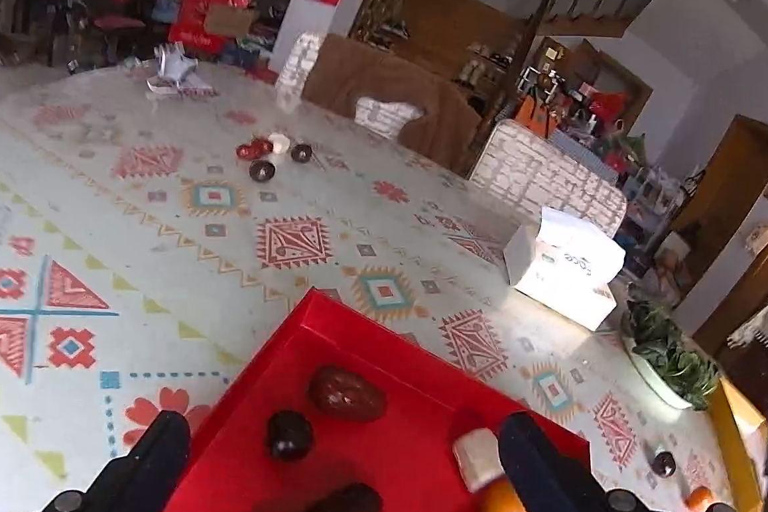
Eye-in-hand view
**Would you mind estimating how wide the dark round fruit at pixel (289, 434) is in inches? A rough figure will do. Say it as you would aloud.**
one inch

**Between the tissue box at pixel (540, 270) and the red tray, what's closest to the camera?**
the red tray

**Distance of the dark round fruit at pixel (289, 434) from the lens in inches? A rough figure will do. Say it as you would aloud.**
eight inches

